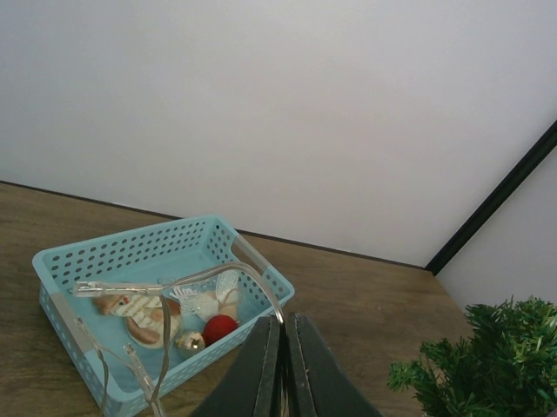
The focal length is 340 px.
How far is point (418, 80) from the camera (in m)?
0.673
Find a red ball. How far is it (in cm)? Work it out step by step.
Pixel: (221, 325)
Endpoints: (203, 336), (231, 318)
Apparent size = √((231 − 203)² + (336 − 318)²) = 33 px
Physical size ≈ 4.5 cm
Distance = focal length × physical size / apparent size = 340 × 4.5 / 33 = 46.4 cm
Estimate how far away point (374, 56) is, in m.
0.623
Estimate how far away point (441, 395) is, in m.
0.292
